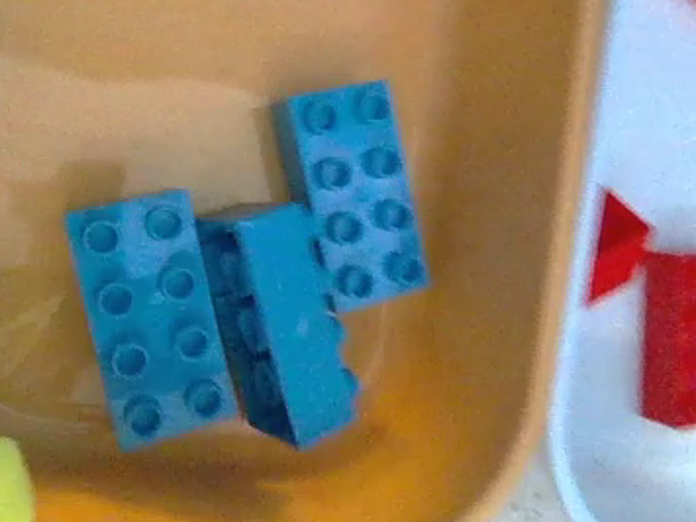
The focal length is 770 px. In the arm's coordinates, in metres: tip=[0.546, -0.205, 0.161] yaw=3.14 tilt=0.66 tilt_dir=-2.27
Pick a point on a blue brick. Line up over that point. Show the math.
Blue brick: at (136, 246)
Where the gripper would land: (195, 340)
Gap right in the picture ≈ -0.014 m
Gap up in the picture ≈ 0.025 m
Picture right, in the arm's axes = (cos(yaw), sin(yaw)) = (cos(3.14), sin(3.14)) = (-1.000, 0.002)
Picture up, in the arm's axes = (-sin(yaw), cos(yaw)) = (-0.002, -1.000)
Move = gap right × picture right + gap up × picture up = -0.014 × (-1.000, 0.002) + 0.025 × (-0.002, -1.000) = (0.014, -0.025) m
Target = tip + move = (0.546, -0.205) + (0.014, -0.025) = (0.560, -0.230) m
Distance to move = √(0.014² + (-0.025)²) = 0.029 m
Already lined up (within 0.02 m)? 0.029 ≥ 0.02, so no
